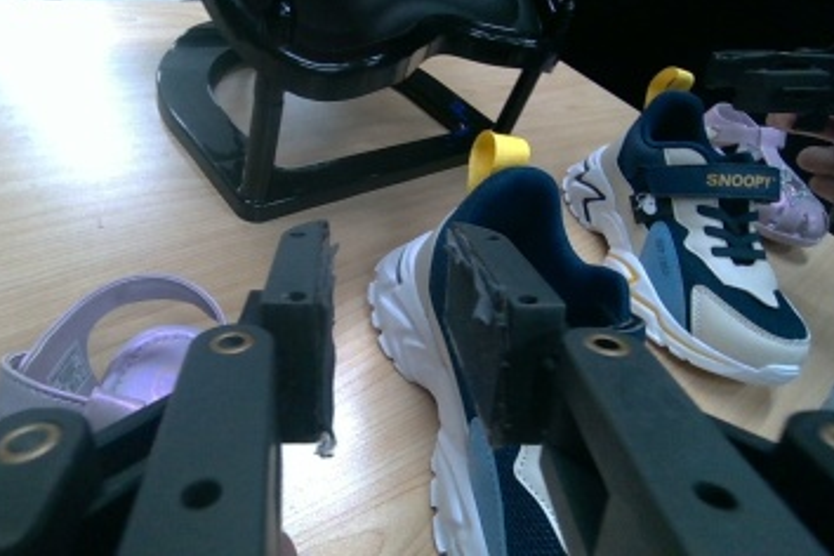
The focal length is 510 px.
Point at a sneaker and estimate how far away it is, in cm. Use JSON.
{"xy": [658, 192], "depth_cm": 33.5}
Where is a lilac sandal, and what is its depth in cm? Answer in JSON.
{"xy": [147, 356], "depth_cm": 20.9}
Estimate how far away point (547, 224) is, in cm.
23.4
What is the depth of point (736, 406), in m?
0.309
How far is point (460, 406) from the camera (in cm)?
21.1
